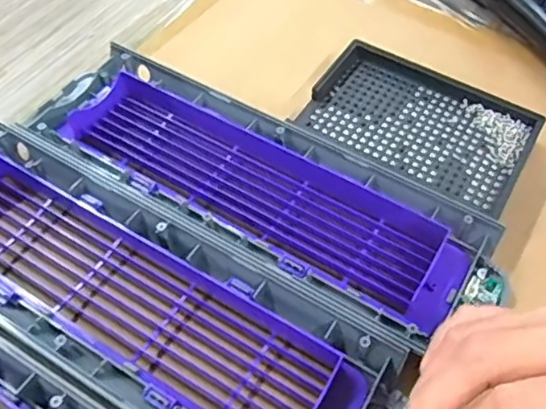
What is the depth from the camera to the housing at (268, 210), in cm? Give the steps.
Edges: (88, 80), (498, 298)
Real size parallel to the image plane ≈ 26.4 cm
Size in pixels = √((498 − 88)² + (298 − 80)²) = 464 px
Focal length ≈ 580 px
Distance = focal length × real size ÷ size in pixels = 580 × 26.4 ÷ 464 = 33.0 cm
